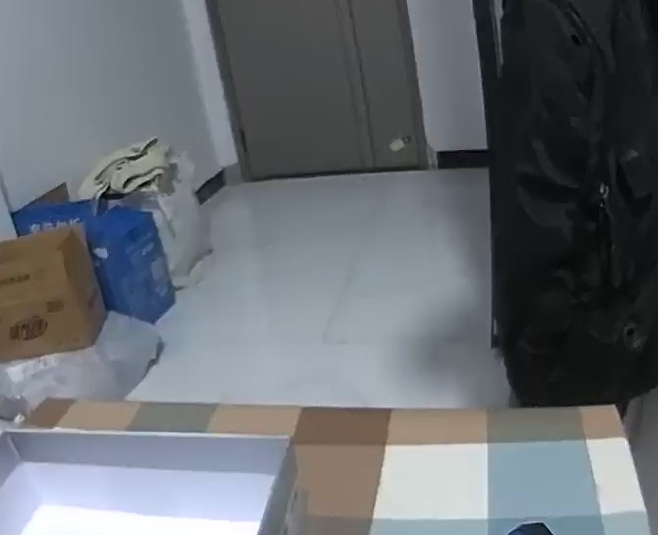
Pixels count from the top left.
Distance of point column 247, row 412 from the lens?
16.2 inches
Need to know if point column 508, row 51 is further from the camera than point column 207, row 31.
no
What's the camera's distance to point column 462, row 18?
88.1 inches
Where along the depth axis is point column 599, row 102, counting from the camera?
16.0 inches
Please tell me the depth of point column 447, row 421 as seen from the camera.
14.6 inches
How far apart are point column 315, row 471 and point column 462, row 18 in real space, point to point?
89.5 inches
How far into the scene is point column 315, row 471, counting from the camera?
13.6 inches
